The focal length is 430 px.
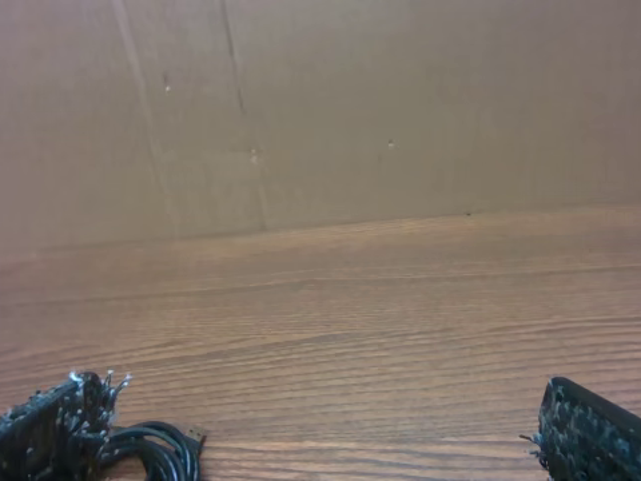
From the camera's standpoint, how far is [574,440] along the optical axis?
0.264 feet

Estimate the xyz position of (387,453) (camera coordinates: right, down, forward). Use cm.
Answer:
(4.6, 14.3, 28.9)

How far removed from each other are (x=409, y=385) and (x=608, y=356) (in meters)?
0.160

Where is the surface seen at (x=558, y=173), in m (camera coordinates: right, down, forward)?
(0.323, -0.091, 0.576)

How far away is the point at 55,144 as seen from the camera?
2.099ft

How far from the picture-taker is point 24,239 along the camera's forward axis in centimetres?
71.4

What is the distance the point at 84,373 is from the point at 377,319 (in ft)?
0.925

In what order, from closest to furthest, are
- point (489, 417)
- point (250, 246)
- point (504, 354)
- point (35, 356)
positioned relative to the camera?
1. point (489, 417)
2. point (504, 354)
3. point (35, 356)
4. point (250, 246)

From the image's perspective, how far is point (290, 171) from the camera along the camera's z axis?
2.028 feet

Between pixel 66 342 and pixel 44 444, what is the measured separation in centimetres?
45.7

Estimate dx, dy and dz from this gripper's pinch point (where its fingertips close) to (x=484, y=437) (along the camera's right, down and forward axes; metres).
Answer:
(0.108, 0.098, 0.194)

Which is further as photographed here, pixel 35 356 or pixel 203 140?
pixel 203 140

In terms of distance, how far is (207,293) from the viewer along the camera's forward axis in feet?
1.686

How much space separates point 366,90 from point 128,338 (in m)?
0.408

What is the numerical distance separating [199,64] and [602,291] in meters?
0.540

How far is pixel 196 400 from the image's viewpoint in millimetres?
360

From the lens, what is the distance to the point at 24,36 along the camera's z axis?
579 millimetres

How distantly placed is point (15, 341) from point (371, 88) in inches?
20.09

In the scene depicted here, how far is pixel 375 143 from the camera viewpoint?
0.587m

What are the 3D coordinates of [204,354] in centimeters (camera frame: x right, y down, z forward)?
(-10.8, 10.7, 41.1)

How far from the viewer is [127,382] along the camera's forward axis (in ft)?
1.255

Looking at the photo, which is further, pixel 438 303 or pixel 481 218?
pixel 481 218

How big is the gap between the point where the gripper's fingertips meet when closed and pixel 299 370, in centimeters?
29.0

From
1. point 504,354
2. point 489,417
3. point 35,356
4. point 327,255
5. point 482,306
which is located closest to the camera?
point 489,417

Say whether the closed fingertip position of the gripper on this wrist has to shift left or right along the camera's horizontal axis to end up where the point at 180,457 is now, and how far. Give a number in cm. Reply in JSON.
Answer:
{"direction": "left", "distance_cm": 9.3}

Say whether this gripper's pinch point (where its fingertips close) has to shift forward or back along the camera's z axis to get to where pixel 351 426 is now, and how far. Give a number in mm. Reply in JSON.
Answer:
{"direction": "forward", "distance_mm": 219}
